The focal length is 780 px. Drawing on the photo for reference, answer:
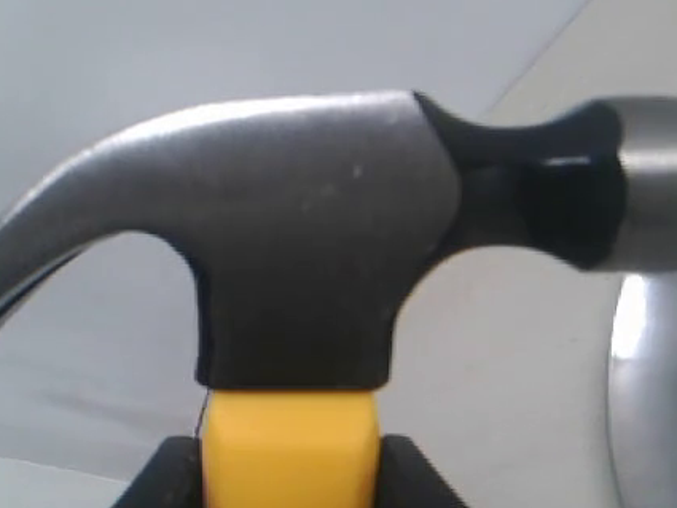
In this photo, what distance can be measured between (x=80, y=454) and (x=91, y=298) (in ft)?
1.367

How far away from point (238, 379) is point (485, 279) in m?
0.447

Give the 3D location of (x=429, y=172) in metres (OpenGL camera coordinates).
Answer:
(0.010, 0.009, -0.092)

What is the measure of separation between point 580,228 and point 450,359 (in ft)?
1.505

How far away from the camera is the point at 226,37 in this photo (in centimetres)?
54.7

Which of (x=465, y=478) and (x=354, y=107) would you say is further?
(x=465, y=478)

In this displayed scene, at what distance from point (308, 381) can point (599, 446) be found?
30.9cm

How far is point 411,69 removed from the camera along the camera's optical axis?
571mm

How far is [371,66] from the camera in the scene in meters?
0.568

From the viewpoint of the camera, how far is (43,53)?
56.0cm

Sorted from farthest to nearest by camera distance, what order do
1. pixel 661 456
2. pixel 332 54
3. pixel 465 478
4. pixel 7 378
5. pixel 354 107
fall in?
1. pixel 7 378
2. pixel 332 54
3. pixel 465 478
4. pixel 661 456
5. pixel 354 107

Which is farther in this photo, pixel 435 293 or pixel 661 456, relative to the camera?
pixel 435 293

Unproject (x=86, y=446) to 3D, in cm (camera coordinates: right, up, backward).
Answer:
(-38.1, -29.2, -116.4)

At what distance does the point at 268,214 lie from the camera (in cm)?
9.2

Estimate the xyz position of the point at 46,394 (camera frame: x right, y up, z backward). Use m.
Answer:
(-0.396, -0.191, -1.041)

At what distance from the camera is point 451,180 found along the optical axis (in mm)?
93

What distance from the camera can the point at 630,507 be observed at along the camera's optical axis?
33.9 cm

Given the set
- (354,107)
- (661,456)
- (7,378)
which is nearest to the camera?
(354,107)

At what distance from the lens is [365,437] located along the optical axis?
3.81 inches

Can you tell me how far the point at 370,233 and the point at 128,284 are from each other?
80.1 cm

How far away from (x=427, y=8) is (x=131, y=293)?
491 millimetres

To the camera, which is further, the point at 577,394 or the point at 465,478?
the point at 465,478

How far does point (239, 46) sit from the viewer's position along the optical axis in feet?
1.817
